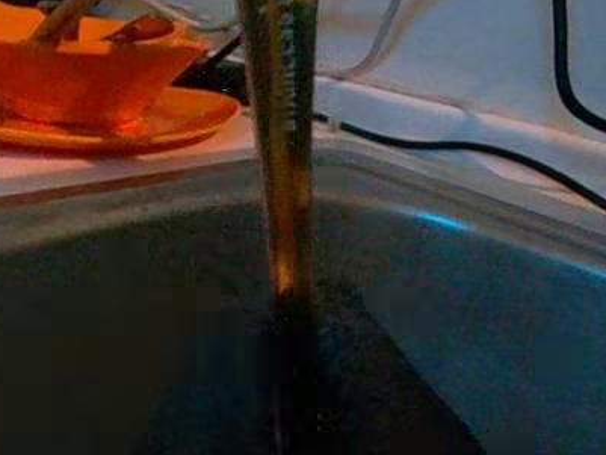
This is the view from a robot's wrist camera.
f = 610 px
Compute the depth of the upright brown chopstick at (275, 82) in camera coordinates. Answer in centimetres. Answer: approx. 7.5 centimetres
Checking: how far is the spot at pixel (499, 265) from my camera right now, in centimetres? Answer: approx. 32.1 centimetres
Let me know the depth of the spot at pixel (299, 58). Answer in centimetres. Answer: approx. 7.5 centimetres
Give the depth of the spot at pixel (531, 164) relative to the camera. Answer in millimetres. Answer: approx. 394 millimetres
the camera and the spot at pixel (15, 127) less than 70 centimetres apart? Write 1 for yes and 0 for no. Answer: 1
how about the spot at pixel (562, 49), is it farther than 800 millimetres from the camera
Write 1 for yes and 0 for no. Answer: 0
